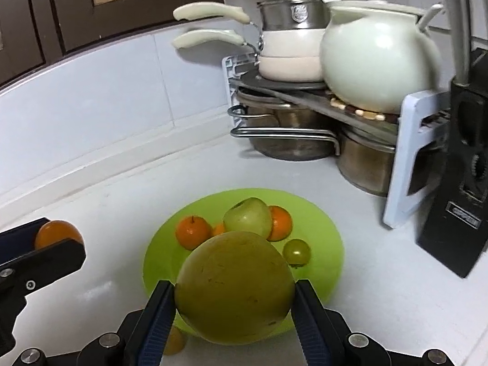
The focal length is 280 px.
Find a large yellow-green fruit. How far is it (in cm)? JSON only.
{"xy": [235, 286], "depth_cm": 10.1}
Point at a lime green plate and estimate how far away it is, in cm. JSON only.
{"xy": [164, 259], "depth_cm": 31.3}
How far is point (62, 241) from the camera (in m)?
0.129
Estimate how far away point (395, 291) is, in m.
0.249
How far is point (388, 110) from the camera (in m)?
0.268
